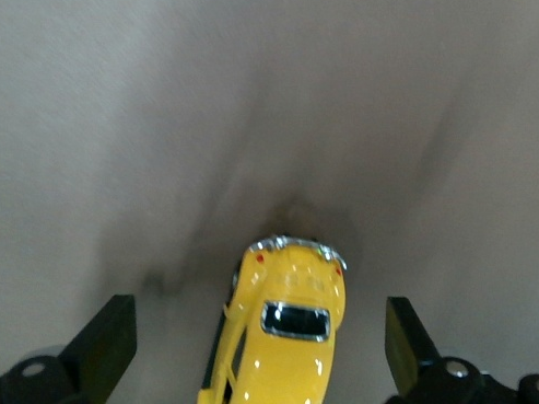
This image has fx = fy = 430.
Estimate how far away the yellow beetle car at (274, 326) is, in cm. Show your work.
Physical span ≈ 4.0 cm
Opposite edges: (223, 314), (334, 341)
Span in pixels = √((334 - 223)² + (341 - 314)²) = 114 px
Depth = focal length · physical span / span in pixels = 430 · 4.0 / 114 = 15.1 cm
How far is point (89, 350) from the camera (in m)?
0.12
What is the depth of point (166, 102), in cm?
14.7
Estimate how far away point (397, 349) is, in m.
0.13
